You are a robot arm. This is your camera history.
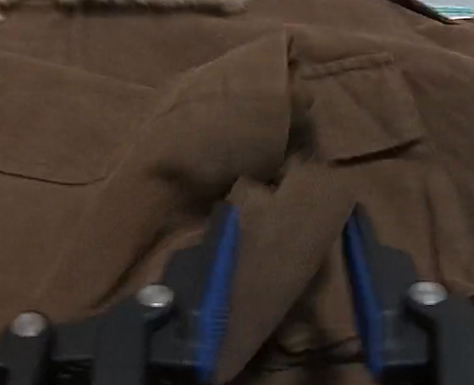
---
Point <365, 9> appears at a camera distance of 254 millimetres.
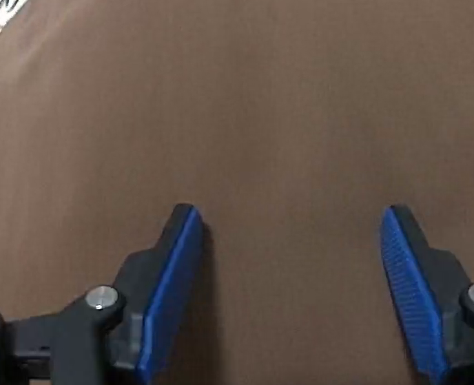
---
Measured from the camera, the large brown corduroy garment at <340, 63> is 129 millimetres away.
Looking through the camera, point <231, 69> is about 139 millimetres away.
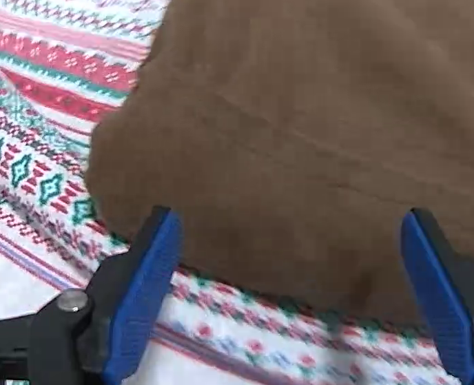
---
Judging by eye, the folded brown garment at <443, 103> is 164 millimetres from the camera.
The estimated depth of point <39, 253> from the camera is 162 millimetres.
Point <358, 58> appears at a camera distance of 171 millimetres.
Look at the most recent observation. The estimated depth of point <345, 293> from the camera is 138 millimetres.
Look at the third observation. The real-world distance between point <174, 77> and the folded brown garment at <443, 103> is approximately 114 millimetres.
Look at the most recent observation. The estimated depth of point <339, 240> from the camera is 134 millimetres.
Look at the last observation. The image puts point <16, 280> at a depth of 156 millimetres.
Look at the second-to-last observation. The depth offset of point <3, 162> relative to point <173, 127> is 22 millimetres.
